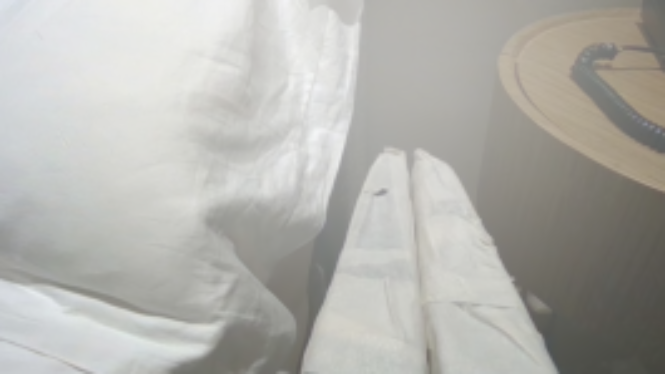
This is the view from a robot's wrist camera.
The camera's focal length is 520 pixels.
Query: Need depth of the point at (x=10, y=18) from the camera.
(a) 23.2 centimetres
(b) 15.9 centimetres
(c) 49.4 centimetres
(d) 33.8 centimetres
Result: (d) 33.8 centimetres
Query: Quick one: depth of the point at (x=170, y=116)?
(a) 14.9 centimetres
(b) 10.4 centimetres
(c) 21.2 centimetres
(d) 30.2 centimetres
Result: (d) 30.2 centimetres
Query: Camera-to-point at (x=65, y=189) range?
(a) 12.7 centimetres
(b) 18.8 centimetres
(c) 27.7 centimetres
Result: (c) 27.7 centimetres
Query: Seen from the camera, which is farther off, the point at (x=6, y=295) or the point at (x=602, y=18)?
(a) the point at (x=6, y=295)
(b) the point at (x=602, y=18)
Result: (b) the point at (x=602, y=18)
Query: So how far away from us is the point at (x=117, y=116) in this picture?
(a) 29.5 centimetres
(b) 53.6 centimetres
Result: (a) 29.5 centimetres
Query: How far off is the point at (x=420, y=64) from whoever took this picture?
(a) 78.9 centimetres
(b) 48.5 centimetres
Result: (a) 78.9 centimetres
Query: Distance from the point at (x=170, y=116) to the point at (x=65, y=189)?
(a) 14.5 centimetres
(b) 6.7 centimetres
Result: (b) 6.7 centimetres
